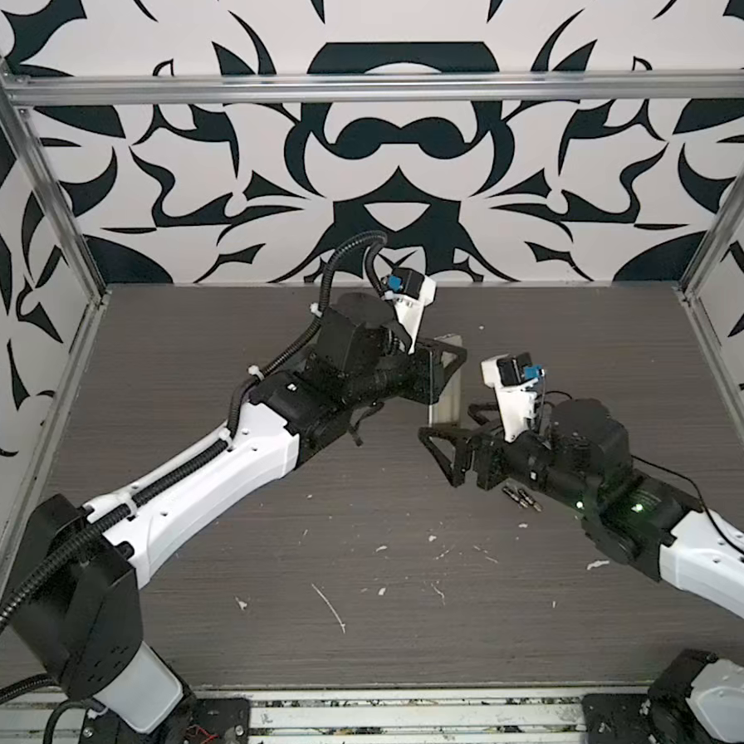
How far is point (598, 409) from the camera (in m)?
0.60
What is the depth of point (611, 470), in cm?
59.2
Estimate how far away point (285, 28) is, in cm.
89.7
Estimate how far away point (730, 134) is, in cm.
103.5
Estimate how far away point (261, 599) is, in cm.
86.0
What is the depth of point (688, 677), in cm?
66.2
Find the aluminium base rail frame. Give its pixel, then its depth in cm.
(503, 737), 74.8 cm
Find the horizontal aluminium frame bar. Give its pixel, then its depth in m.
(22, 90), 0.930 m
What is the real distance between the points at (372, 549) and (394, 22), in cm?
75.0
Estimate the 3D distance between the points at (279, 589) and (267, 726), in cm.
16.5
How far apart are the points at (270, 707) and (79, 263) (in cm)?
84.0
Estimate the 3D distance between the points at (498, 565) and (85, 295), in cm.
92.3
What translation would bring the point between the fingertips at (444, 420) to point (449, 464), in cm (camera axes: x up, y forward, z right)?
-4.3, -6.2, -0.2
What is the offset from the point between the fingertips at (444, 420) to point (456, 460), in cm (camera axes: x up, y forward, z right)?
-3.3, -9.3, 0.1
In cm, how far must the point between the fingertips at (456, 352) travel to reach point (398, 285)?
13.9
